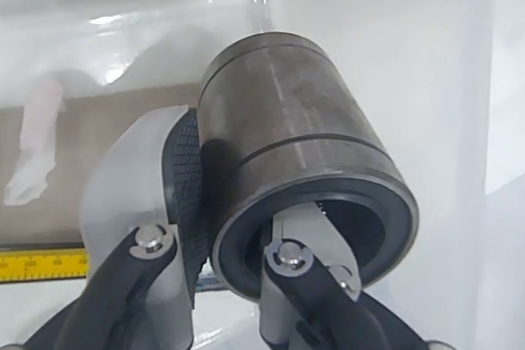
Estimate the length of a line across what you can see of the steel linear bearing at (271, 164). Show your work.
True size ≈ 4.9 cm
Endpoints: (202, 175), (384, 148)
Apparent size = √((384 - 202)² + (175 - 148)²) = 184 px
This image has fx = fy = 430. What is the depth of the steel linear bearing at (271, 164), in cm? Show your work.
Depth = focal length × true size / apparent size = 430 × 4.9 / 184 = 11.5 cm
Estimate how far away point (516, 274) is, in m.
1.618
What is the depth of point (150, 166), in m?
0.106
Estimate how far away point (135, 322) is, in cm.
8.4
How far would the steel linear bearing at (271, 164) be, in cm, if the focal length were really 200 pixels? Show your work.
Depth = focal length × true size / apparent size = 200 × 4.9 / 184 = 5.3 cm
